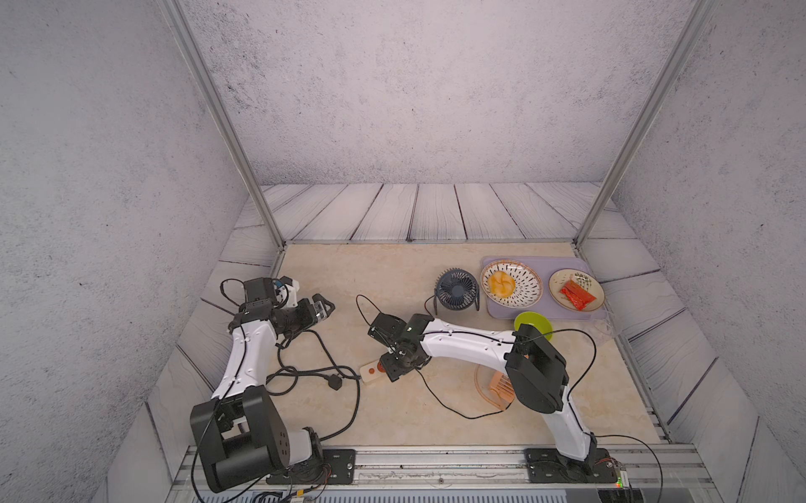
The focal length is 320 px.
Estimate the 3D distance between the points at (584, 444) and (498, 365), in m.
0.283
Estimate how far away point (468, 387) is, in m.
0.877
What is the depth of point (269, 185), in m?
1.080
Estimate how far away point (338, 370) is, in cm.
90.0
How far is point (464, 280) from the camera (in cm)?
97.0
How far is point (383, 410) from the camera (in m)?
0.838
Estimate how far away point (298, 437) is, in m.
0.616
